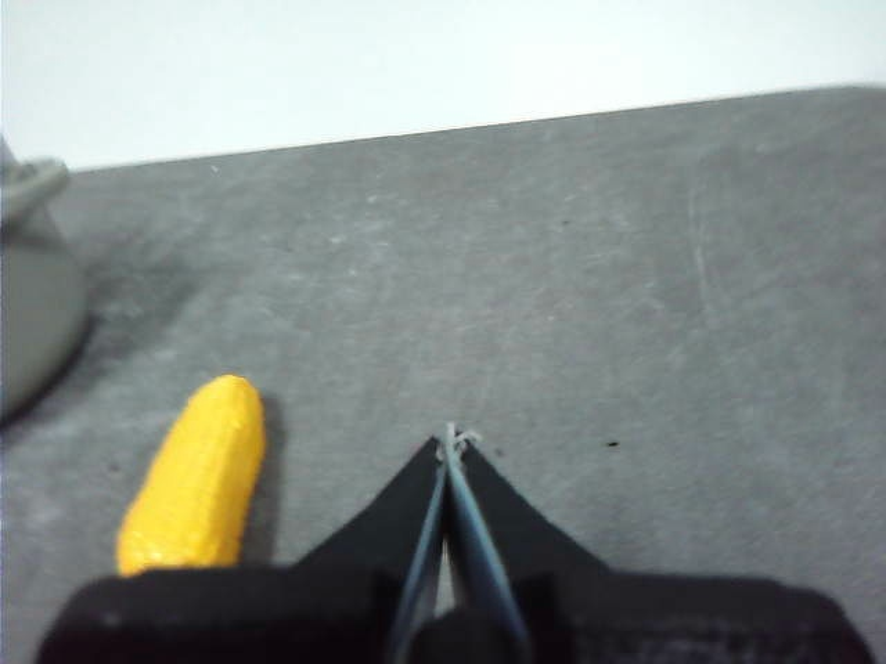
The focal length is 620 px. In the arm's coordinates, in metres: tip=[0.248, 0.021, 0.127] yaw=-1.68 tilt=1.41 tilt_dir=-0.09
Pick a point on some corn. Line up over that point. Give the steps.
Corn: at (201, 477)
Going straight down, the gripper lands: below the picture
Error right in the picture: about -0.114 m
Error up in the picture: about 0.090 m
Picture right, in the arm's axes = (cos(yaw), sin(yaw)) = (cos(-1.68), sin(-1.68)) = (-0.109, -0.994)
Picture up, in the arm's axes = (-sin(yaw), cos(yaw)) = (0.994, -0.109)
Move = error right * picture right + error up * picture up = -0.114 * (-0.109, -0.994) + 0.090 * (0.994, -0.109) = (0.102, 0.104) m
Goal = tip + move = (0.248, 0.021) + (0.102, 0.104) = (0.350, 0.125) m
Distance to move = sqrt(0.102^2 + 0.104^2) = 0.146 m
Lined up to begin with (within 0.02 m)? 0.146 >= 0.02, so no
